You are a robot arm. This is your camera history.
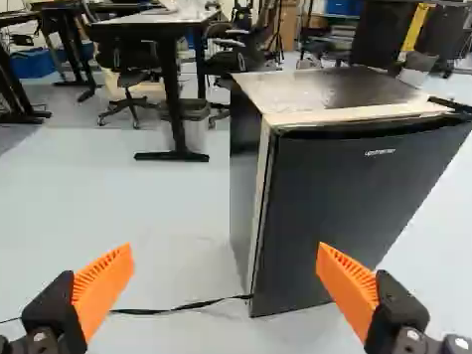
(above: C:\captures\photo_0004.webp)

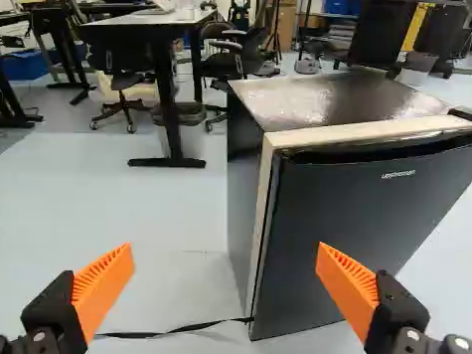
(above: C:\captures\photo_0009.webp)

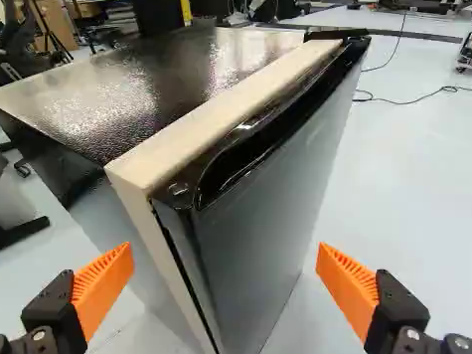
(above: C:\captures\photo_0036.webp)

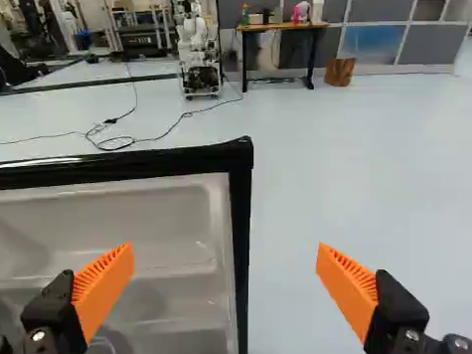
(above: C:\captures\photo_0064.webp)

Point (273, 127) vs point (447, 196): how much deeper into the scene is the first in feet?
2.8
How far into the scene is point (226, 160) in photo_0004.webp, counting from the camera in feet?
5.9
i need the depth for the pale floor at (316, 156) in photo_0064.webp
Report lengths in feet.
6.1
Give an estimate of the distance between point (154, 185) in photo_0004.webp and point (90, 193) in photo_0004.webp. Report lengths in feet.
1.3
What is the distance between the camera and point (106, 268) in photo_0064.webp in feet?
0.5
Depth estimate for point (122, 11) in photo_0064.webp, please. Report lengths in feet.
17.8
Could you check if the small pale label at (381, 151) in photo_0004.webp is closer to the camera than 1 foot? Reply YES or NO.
NO
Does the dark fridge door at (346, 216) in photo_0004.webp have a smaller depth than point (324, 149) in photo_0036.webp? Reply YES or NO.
NO
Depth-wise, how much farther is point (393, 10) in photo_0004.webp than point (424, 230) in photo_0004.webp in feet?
7.1
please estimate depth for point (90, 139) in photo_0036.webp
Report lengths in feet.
0.7
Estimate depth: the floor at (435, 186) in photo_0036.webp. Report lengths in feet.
4.2
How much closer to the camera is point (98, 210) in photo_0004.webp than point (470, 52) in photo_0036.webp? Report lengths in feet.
3.5
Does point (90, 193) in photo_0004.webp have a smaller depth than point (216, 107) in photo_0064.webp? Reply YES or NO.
YES
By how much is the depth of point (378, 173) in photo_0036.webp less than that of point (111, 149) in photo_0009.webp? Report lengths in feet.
1.7
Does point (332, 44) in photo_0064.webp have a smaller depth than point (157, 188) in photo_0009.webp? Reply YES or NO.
NO
